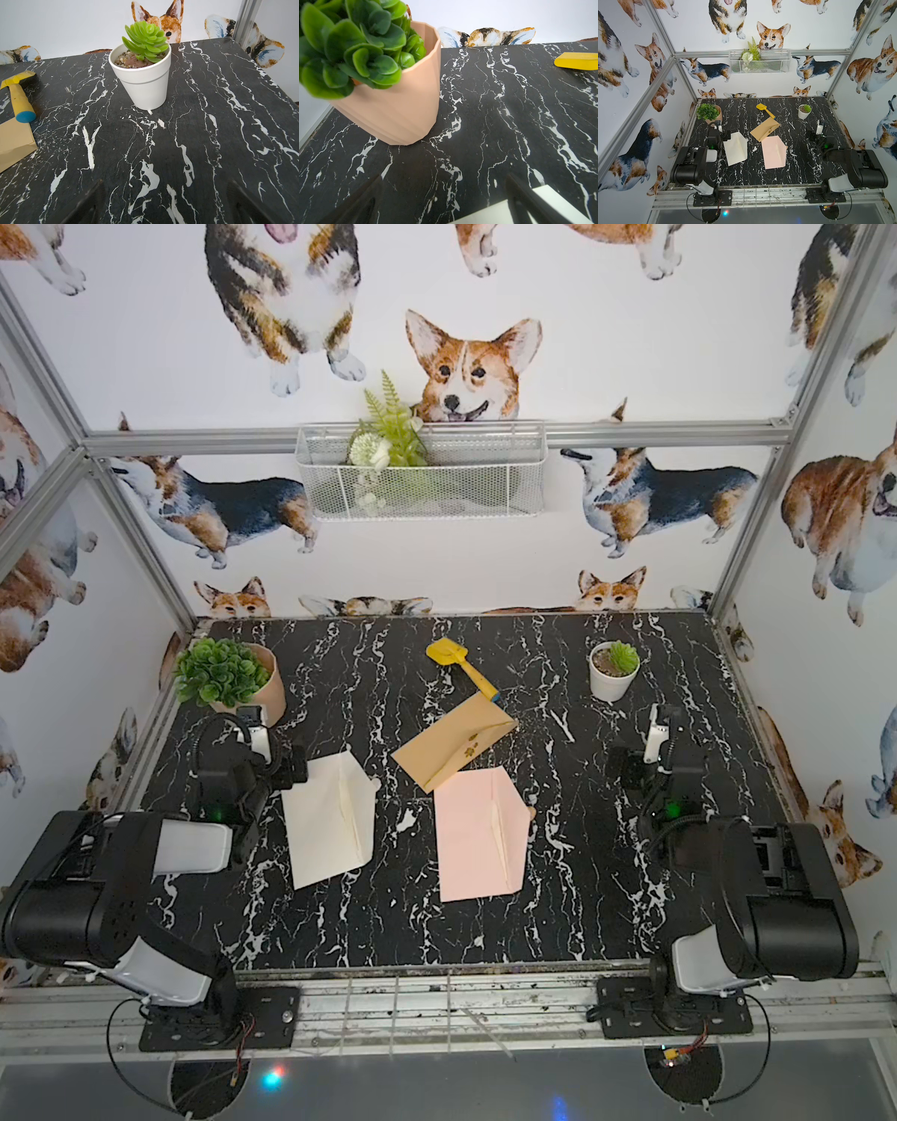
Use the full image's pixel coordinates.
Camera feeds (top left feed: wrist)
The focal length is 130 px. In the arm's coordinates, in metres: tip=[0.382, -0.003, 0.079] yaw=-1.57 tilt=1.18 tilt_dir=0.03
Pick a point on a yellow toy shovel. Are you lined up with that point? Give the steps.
Yellow toy shovel: at (21, 97)
Where the gripper would land if lowered straight down: (170, 200)
Error right in the picture ~ -0.277 m
Error up in the picture ~ 0.149 m
Picture right, in the arm's axes = (cos(yaw), sin(yaw)) = (cos(-1.57), sin(-1.57)) = (0.001, -1.000)
Picture up, in the arm's axes = (-sin(yaw), cos(yaw)) = (1.000, 0.001)
Move = error right * picture right + error up * picture up = -0.277 * (0.001, -1.000) + 0.149 * (1.000, 0.001) = (0.149, 0.277) m
New position = tip + move = (0.382, -0.003) + (0.149, 0.277) = (0.531, 0.274) m
Length of the move = sqrt(0.149**2 + 0.277**2) = 0.315 m
Lined up (within 0.02 m)? 0.315 >= 0.02, so no
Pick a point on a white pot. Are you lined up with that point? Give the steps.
White pot: at (145, 85)
Where the gripper would land if lowered straight down: (170, 200)
Error right in the picture ~ -0.031 m
Error up in the picture ~ 0.121 m
Picture right, in the arm's axes = (cos(yaw), sin(yaw)) = (cos(-1.57), sin(-1.57)) = (0.001, -1.000)
Picture up, in the arm's axes = (-sin(yaw), cos(yaw)) = (1.000, 0.001)
Move = error right * picture right + error up * picture up = -0.031 * (0.001, -1.000) + 0.121 * (1.000, 0.001) = (0.121, 0.031) m
New position = tip + move = (0.382, -0.003) + (0.121, 0.031) = (0.503, 0.028) m
Length of the move = sqrt(0.121**2 + 0.031**2) = 0.125 m
Lined up (within 0.02 m)? 0.125 >= 0.02, so no
